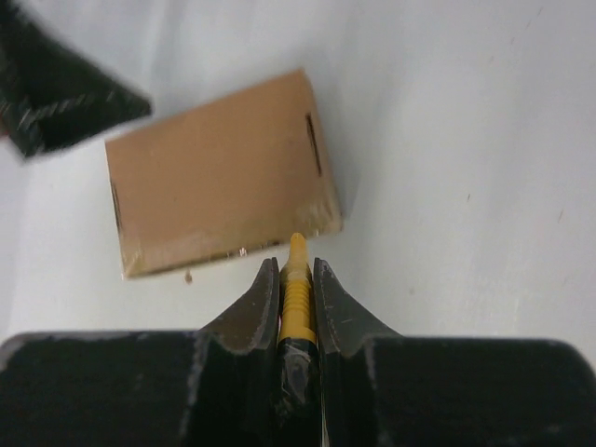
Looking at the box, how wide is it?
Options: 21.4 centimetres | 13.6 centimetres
13.6 centimetres
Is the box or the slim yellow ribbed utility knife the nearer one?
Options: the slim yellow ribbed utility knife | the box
the slim yellow ribbed utility knife
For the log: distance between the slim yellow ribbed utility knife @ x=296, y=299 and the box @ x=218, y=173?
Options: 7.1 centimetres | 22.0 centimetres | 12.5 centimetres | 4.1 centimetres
22.0 centimetres
